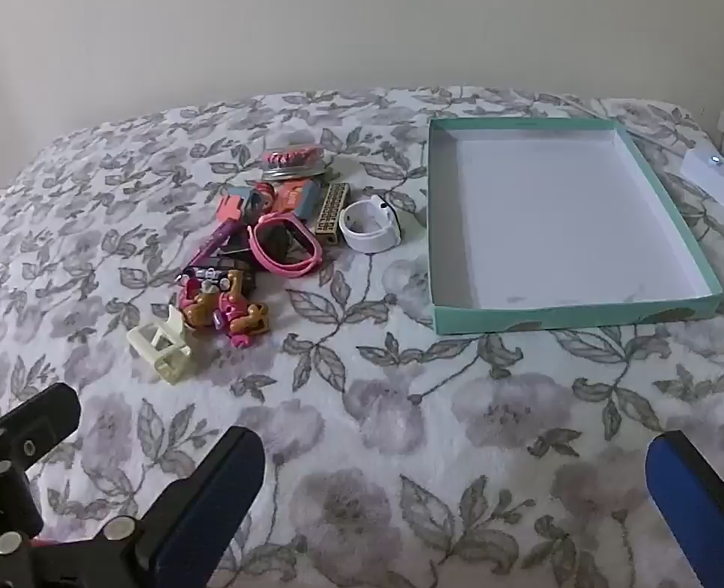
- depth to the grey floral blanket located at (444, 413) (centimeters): 28.4
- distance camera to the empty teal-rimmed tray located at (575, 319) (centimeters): 29.9
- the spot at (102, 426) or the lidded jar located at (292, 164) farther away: lidded jar located at (292, 164)
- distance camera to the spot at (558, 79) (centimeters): 58.7
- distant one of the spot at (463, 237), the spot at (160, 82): spot at (160, 82)
